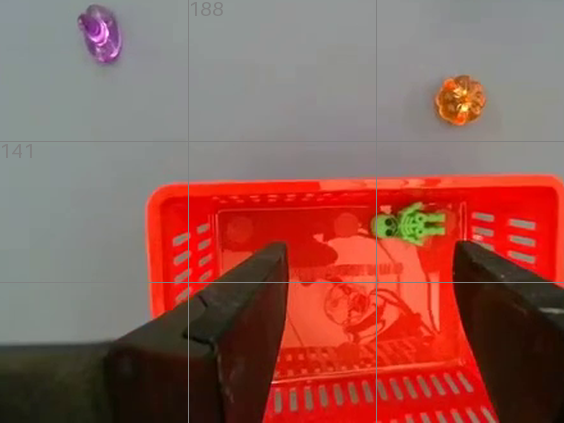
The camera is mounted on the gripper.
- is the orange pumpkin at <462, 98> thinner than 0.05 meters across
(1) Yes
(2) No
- (1) Yes
